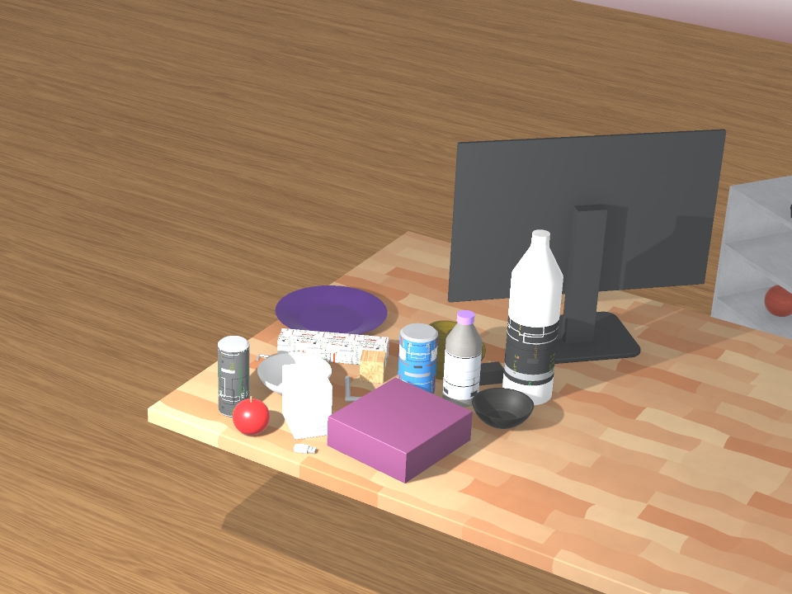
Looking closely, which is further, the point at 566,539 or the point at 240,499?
the point at 240,499

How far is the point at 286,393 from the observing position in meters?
2.65

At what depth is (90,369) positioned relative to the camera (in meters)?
4.11

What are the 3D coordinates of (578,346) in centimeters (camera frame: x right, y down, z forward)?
(34.0, 9.3, 293.2)

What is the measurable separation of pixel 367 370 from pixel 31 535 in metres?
1.07

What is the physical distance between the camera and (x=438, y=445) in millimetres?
2567

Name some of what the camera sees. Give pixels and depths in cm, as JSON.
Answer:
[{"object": "plate", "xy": [332, 310], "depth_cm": 303.4}, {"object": "bottle", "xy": [534, 321], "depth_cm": 268.0}]

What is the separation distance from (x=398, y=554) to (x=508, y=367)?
85.0 centimetres

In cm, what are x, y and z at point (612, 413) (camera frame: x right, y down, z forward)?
(37.6, 20.3, 274.2)

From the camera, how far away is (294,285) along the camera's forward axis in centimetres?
458.4

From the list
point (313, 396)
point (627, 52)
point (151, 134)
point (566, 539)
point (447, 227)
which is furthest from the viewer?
point (627, 52)

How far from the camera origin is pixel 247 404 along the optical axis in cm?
261.1

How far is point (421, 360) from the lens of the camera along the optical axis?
2715 millimetres

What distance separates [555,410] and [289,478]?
3.641ft

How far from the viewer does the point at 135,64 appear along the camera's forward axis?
6.25 meters

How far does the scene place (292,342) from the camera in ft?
9.36

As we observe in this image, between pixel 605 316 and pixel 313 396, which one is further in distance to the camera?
pixel 605 316

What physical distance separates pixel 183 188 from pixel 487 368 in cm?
257.1
